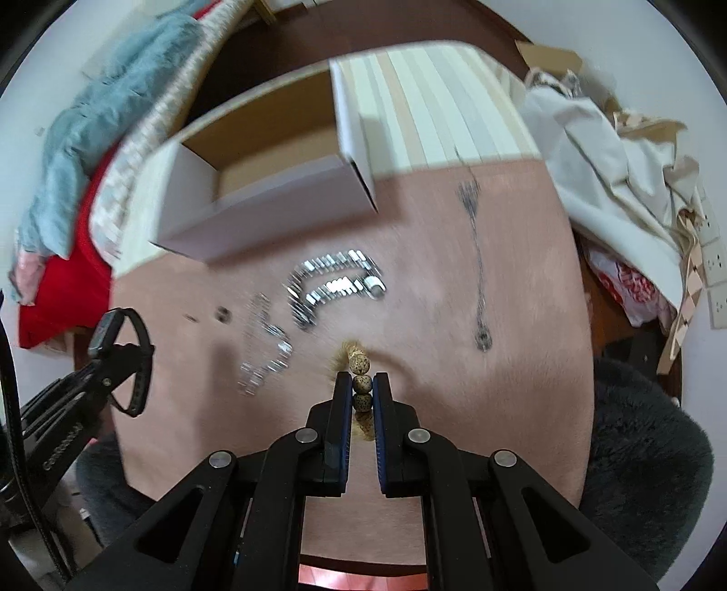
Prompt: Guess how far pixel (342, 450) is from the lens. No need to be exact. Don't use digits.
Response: seven centimetres

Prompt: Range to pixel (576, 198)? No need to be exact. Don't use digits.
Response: forty-three centimetres

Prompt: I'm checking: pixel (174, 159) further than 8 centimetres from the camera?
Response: yes

